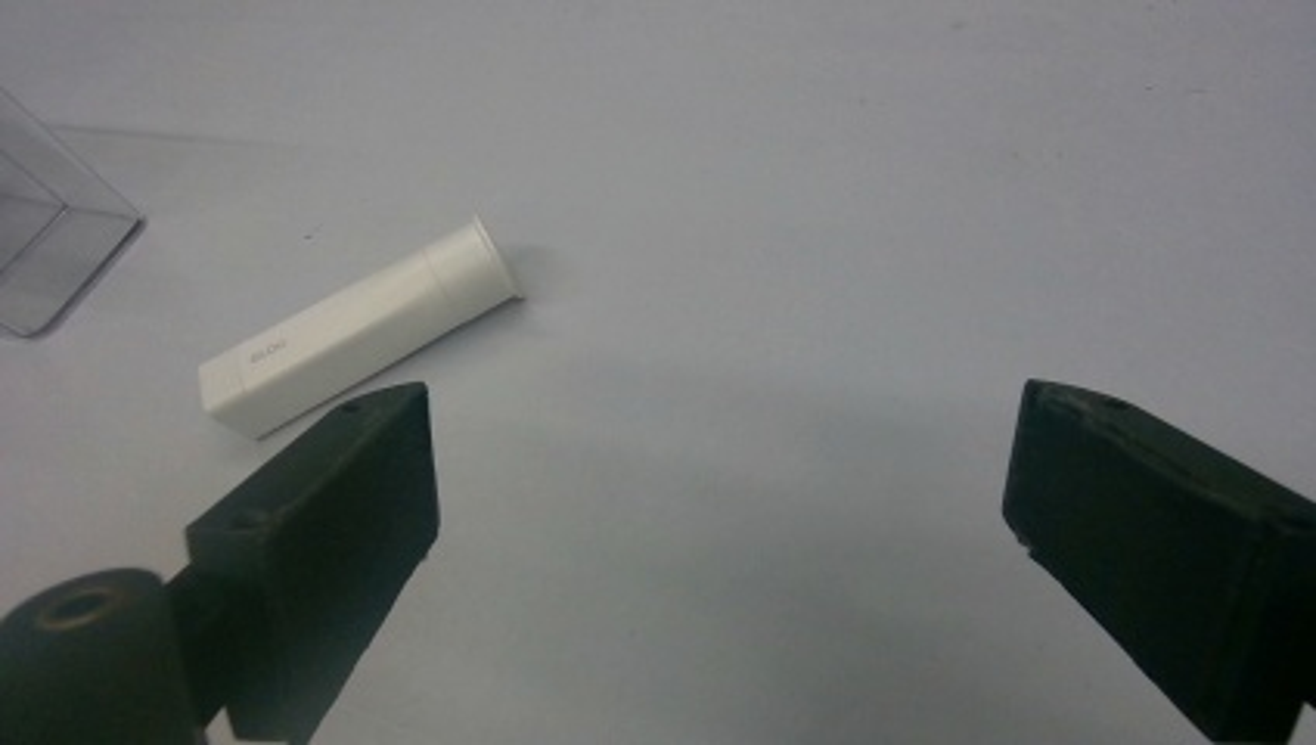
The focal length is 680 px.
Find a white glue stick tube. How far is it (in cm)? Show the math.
Pixel: (299, 364)
Edge pixels: (210, 411), (497, 258)
Span in the image = √((497 − 210)² + (411 − 258)²) = 325 px
Actual span ≈ 8.5 cm
Depth = focal length × actual span ÷ span in the image = 680 × 8.5 ÷ 325 = 17.8 cm
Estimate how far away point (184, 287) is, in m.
0.23
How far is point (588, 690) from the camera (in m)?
0.14
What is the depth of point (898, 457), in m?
0.16
